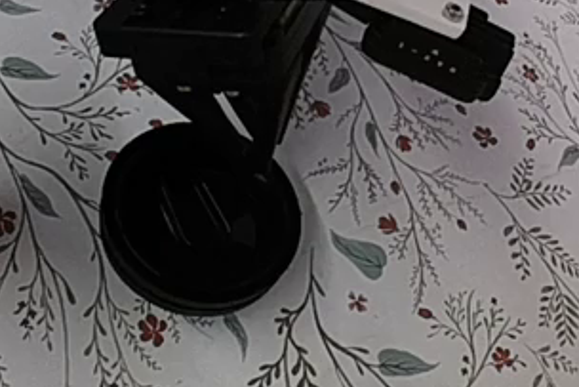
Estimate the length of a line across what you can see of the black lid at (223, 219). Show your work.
Physical size ≈ 9.0 cm
Edge pixels: (101, 219), (299, 219)
Apparent size = 299 − 101 = 198 px
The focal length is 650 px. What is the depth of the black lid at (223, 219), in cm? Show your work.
Distance = focal length × physical size ÷ apparent size = 650 × 9.0 ÷ 198 = 29.5 cm
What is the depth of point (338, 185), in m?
0.350
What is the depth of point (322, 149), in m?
0.359
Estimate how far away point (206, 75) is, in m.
0.231
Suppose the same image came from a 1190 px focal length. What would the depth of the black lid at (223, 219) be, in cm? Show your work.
Distance = focal length × physical size ÷ apparent size = 1190 × 9.0 ÷ 198 = 54.1 cm
